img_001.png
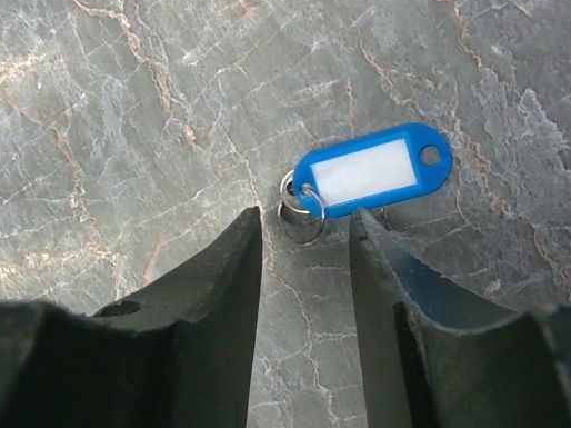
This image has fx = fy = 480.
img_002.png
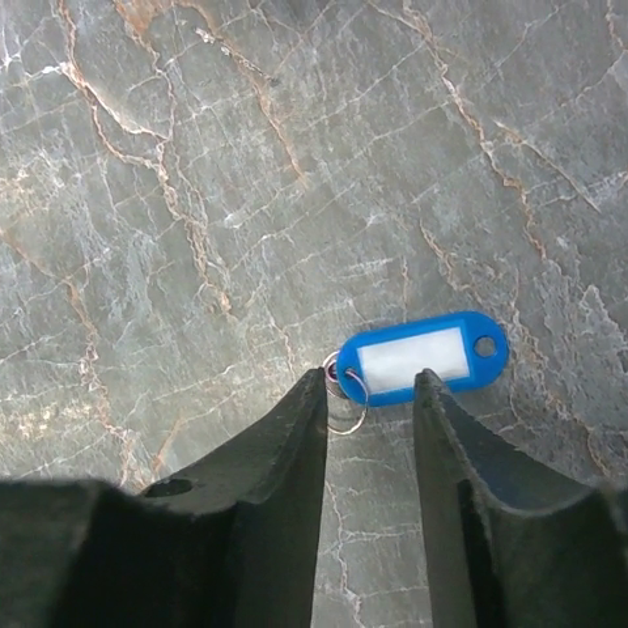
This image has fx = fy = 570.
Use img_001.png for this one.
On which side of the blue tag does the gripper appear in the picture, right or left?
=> Left.
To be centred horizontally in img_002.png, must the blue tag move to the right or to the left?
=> Left.
